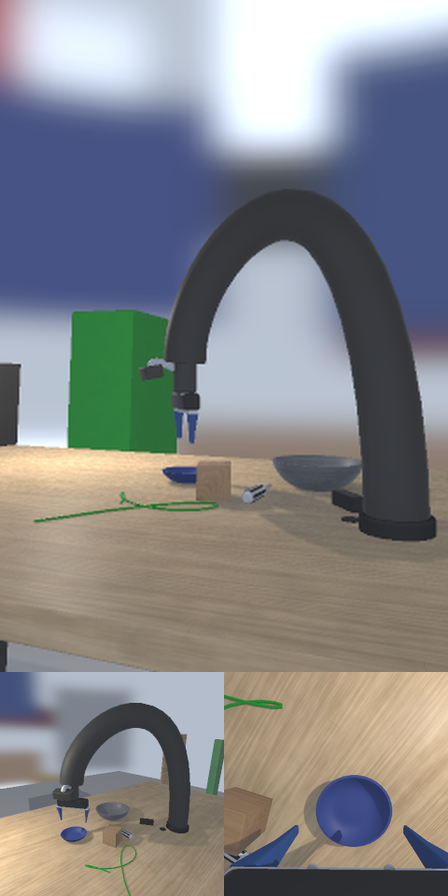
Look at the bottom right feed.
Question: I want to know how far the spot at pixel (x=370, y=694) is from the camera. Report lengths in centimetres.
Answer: I'd say 15.9 cm.

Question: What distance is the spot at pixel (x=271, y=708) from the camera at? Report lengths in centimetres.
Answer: The camera is 17.2 cm from the spot at pixel (x=271, y=708).

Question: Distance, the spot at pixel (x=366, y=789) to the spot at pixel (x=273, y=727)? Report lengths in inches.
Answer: That's roughly 5.6 in.

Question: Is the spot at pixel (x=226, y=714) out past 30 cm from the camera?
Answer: no

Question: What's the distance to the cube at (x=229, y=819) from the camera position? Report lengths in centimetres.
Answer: That's 15.1 cm.

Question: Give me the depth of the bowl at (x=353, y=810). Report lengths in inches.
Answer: About 7.4 in from the camera.

